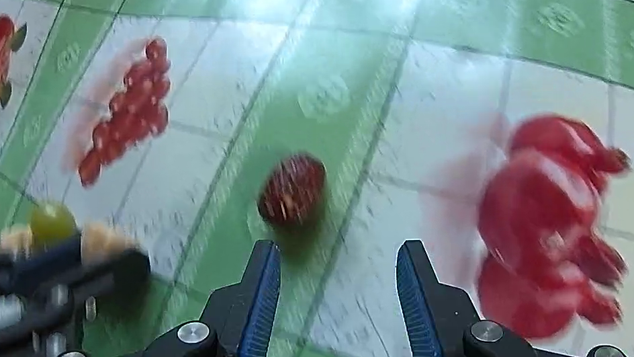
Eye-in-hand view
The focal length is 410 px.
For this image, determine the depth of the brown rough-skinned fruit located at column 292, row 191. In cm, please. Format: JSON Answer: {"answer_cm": 14.9}
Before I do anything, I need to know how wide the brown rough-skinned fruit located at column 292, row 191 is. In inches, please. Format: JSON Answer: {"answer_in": 0.8}
